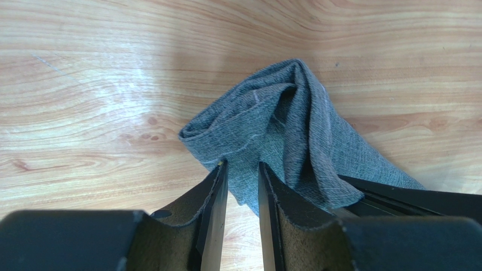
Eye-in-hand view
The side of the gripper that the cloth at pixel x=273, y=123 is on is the right.
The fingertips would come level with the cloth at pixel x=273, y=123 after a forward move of 0.6 inches.
